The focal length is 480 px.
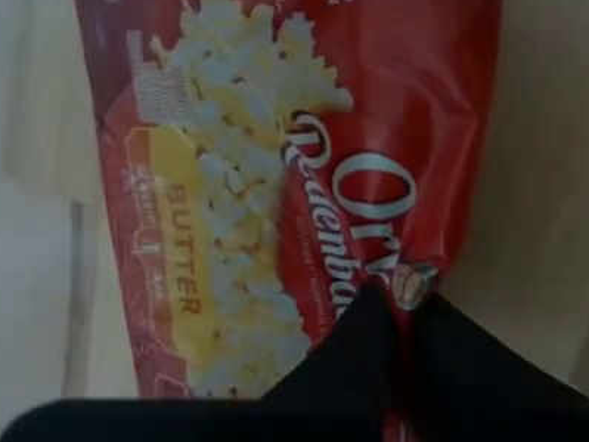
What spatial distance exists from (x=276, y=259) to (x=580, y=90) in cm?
7.5

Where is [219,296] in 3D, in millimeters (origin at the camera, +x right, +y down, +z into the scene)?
(-19, 19, 124)

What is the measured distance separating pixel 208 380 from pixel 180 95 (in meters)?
0.073

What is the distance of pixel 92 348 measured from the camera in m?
0.165

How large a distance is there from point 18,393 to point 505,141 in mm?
188

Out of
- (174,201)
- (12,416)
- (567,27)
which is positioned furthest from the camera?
(12,416)

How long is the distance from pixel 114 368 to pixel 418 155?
0.124 metres

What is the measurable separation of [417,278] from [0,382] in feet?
0.558

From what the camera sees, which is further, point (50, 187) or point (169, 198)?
point (50, 187)

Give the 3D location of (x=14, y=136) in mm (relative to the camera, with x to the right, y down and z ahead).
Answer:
(-84, -26, 157)

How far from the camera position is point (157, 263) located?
0.425 feet

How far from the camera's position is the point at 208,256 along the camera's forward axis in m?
0.123

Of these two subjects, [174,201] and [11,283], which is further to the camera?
[11,283]

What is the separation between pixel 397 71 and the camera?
0.303ft

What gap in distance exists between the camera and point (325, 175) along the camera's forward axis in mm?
103

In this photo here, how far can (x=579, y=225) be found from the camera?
9.5 centimetres

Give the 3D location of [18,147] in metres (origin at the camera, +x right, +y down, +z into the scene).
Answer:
(-0.083, -0.022, 0.157)

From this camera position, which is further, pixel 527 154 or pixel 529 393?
pixel 527 154

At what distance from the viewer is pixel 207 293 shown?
0.411 feet

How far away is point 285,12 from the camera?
3.97 inches

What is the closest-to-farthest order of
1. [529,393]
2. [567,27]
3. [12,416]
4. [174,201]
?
[529,393], [567,27], [174,201], [12,416]

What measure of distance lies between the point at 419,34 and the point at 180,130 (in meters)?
0.060

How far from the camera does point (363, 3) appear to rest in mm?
93
